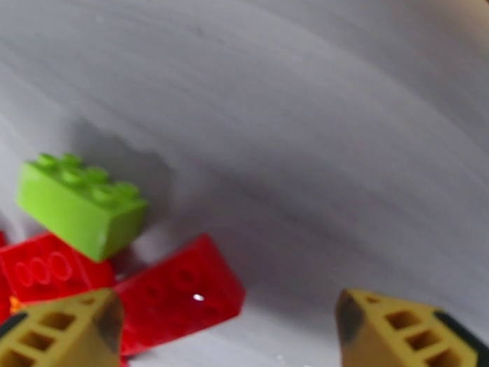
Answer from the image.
If a tape measure were stretched from the light green brick at pixel <82, 203> to the red brick at pixel <177, 294>, which way would it unroll in the image, left or right?
Right.

Camera's view: is rightward or leftward the way to push the red brick at pixel <177, 294> so it ends up touching the light green brick at pixel <82, 203>?
Leftward.

